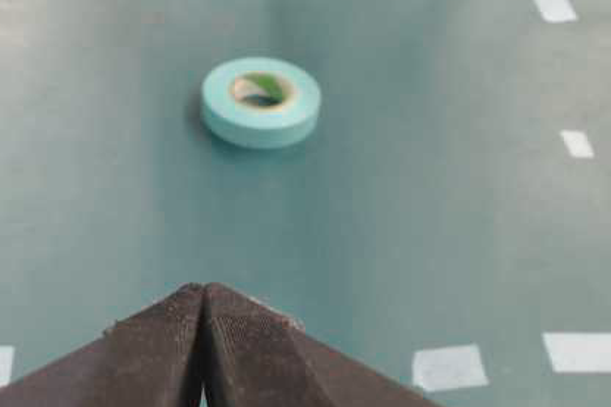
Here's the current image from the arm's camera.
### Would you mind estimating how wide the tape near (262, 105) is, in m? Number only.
0.052

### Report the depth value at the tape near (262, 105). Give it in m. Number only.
0.430

